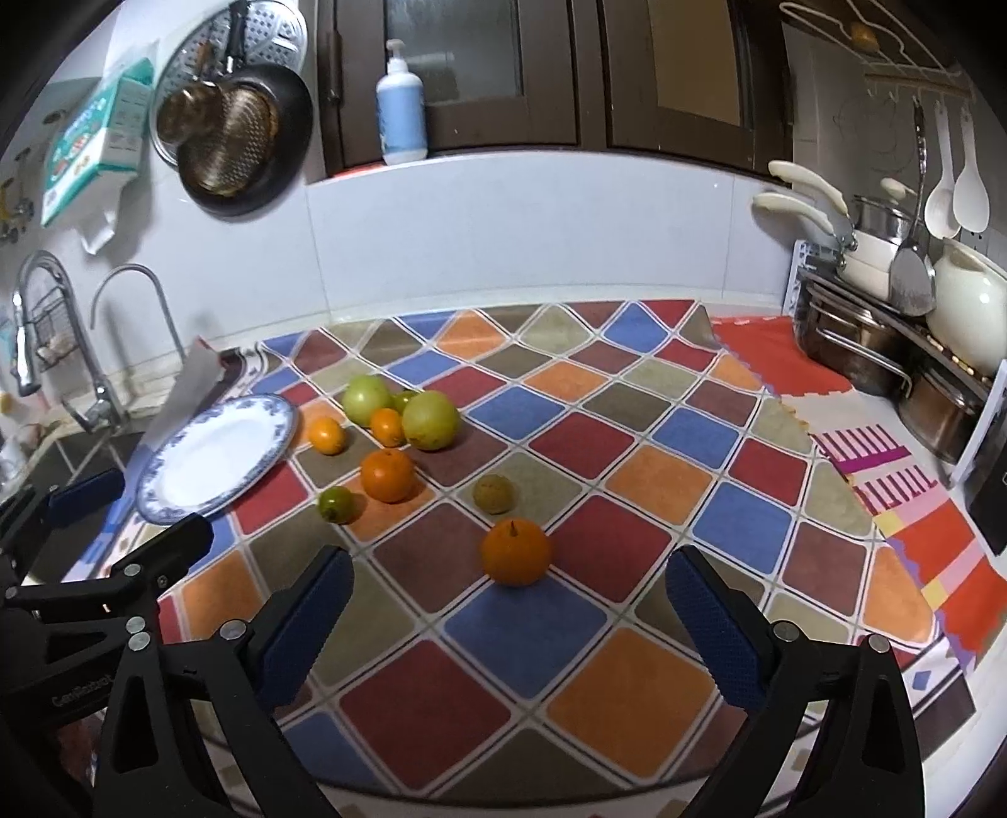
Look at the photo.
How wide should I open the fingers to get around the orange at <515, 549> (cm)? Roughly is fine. 4 centimeters
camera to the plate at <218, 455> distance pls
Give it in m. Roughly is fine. 0.33 meters
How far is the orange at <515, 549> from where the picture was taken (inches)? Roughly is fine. 8 inches
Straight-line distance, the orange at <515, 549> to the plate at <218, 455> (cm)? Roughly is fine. 34 centimeters
